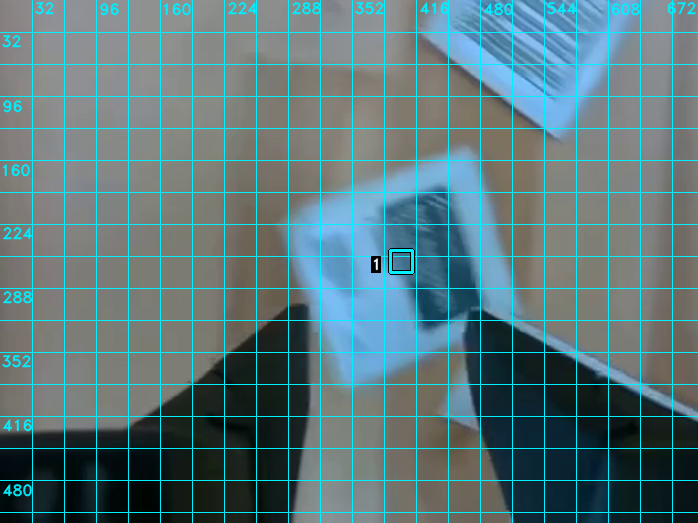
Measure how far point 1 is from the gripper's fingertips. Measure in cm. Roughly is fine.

4 centimeters

